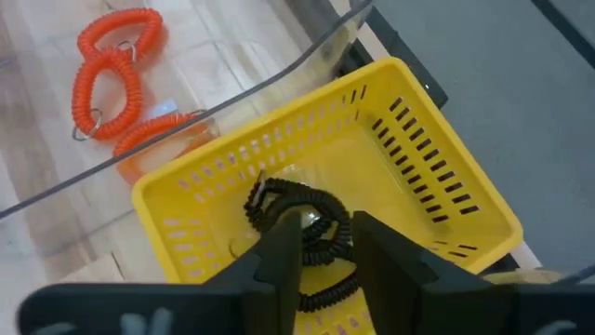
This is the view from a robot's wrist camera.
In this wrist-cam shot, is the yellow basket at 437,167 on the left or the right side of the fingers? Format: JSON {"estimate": "right"}
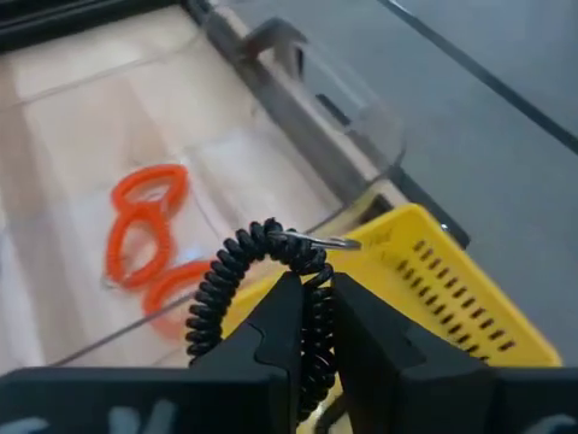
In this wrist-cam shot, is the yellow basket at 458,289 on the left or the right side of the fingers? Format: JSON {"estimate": "right"}
